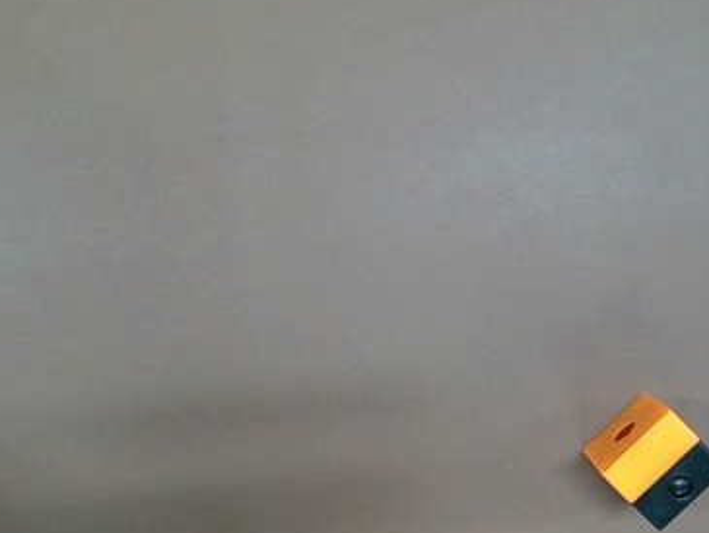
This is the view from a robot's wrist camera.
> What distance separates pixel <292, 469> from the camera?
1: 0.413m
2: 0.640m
2
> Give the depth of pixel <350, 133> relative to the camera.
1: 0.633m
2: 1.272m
1
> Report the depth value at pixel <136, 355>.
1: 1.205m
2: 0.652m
2
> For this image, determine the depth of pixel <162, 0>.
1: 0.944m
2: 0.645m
2
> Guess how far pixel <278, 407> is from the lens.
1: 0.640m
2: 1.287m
1
